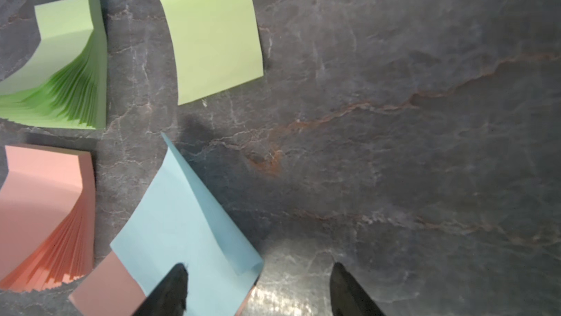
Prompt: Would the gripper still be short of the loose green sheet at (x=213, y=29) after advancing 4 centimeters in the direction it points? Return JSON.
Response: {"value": true}

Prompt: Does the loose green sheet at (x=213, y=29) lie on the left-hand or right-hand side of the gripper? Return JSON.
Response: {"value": "left"}

